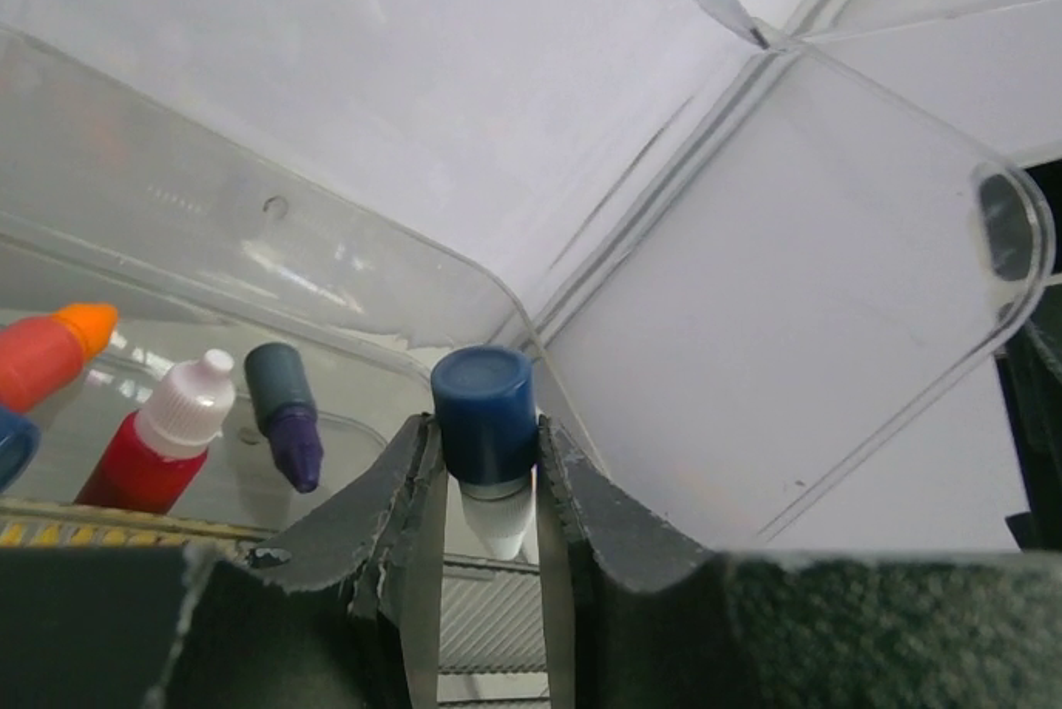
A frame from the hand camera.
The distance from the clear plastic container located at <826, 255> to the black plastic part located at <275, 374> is 57.6 cm.
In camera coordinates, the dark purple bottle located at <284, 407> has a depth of 22.7 cm.
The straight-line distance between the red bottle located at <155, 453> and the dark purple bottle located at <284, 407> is 7.4 cm.
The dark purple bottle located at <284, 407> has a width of 2.0 cm.
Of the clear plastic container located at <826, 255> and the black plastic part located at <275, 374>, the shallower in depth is the black plastic part.
